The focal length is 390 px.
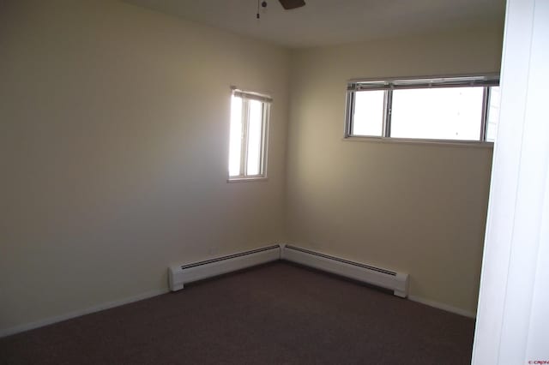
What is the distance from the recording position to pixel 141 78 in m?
3.50

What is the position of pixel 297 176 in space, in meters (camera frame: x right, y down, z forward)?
(0.29, -0.07, 5.02)

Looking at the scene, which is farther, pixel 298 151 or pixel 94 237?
pixel 298 151

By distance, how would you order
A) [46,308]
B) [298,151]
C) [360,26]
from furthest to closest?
[298,151] > [360,26] > [46,308]

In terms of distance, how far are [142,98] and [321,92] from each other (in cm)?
215

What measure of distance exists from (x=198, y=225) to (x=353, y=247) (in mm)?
1784

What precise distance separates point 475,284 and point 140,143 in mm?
3375

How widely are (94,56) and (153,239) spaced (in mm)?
1706

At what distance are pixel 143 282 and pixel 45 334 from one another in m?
0.92

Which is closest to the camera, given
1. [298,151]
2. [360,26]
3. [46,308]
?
[46,308]

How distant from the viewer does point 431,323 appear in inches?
138

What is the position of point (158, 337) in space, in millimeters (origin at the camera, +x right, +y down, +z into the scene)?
(-898, 1196, 3006)

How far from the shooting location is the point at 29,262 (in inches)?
117

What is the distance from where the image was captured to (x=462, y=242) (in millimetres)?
3709

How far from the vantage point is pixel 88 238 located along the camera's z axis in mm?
3277

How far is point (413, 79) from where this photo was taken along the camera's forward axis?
156 inches

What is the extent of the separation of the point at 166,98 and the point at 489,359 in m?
3.58

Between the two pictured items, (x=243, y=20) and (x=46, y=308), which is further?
(x=243, y=20)

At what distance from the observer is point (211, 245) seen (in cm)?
430

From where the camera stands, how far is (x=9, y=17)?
8.94 ft

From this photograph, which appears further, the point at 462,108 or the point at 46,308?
the point at 462,108

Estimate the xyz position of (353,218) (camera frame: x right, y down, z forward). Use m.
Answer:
(0.91, 0.42, 4.48)

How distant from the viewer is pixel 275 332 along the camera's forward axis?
320 centimetres
